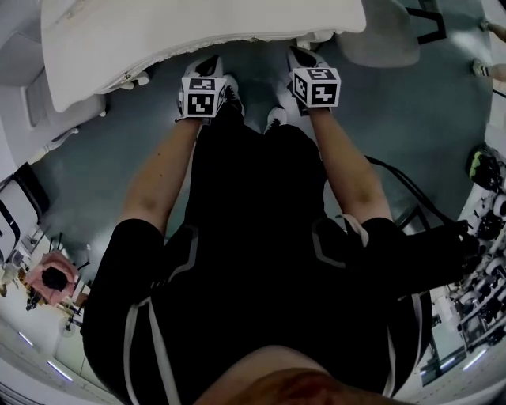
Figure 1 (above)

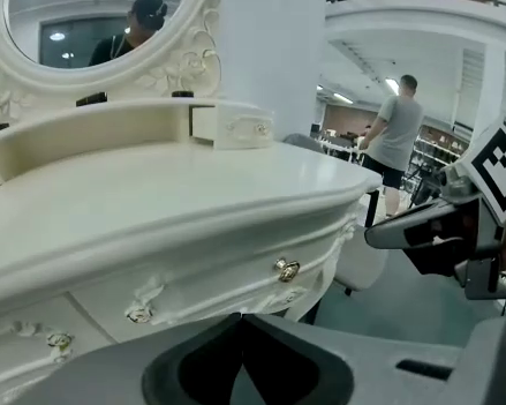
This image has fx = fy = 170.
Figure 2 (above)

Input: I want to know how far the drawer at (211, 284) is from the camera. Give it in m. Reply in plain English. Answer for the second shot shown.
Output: In camera coordinates, the drawer at (211, 284) has a depth of 0.145 m.
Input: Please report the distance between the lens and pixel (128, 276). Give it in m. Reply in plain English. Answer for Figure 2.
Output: The distance from the camera to pixel (128, 276) is 0.092 m.
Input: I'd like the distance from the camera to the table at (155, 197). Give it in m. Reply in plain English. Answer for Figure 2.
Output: The camera is separated from the table at (155, 197) by 0.120 m.
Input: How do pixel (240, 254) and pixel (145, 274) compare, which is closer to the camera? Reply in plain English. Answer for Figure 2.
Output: Measured from the camera, the closer of pixel (240, 254) and pixel (145, 274) is pixel (145, 274).
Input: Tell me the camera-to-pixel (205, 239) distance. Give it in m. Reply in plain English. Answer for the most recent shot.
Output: Seen from the camera, pixel (205, 239) lies at a depth of 0.113 m.
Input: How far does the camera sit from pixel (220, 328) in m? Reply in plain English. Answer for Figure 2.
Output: The estimated depth of pixel (220, 328) from the camera is 0.074 m.
